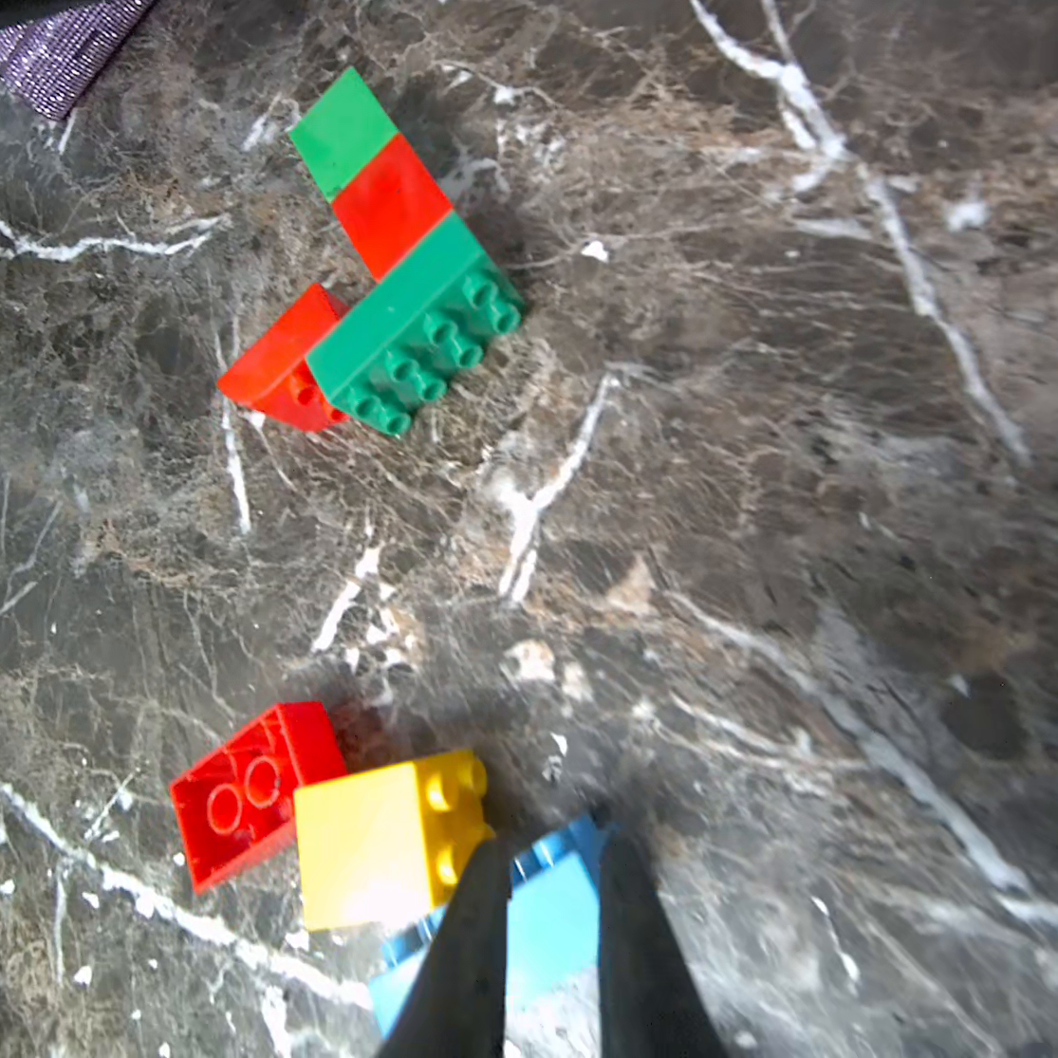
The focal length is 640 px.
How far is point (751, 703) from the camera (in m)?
0.163
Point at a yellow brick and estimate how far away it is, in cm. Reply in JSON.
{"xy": [390, 826], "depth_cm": 16.2}
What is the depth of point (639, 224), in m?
0.201
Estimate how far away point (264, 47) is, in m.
0.292
